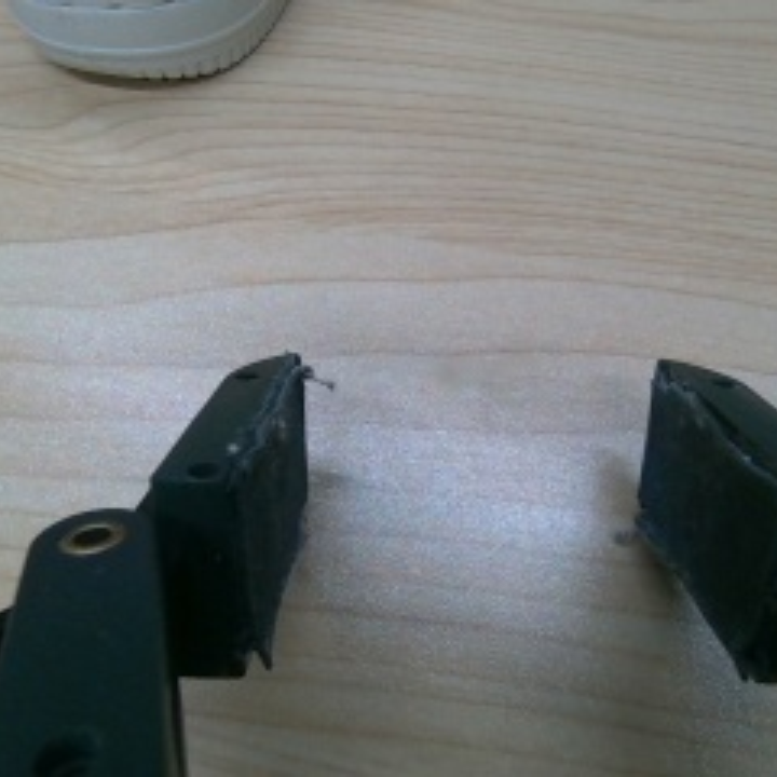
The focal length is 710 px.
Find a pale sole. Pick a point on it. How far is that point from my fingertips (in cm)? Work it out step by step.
Where the fingertips would meet: pixel (475, 429), depth ≈ 11.2 cm
Pale sole: pixel (147, 33), depth ≈ 14.5 cm
Forward = object depth - fingertip depth = 14.5 - 11.2 = 3.3 cm
Right of the fingertips ≈ -6.5 cm
Down from the fingertips ≈ -8.0 cm
Distance = sqrt(forward^2 + right^2 + down^2) = sqrt(3.3^2 + (-6.5)^2 + (-8.0)^2) = 10.8 cm
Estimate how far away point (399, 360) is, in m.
0.121
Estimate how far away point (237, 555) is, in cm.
6.9
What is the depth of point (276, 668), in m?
0.097
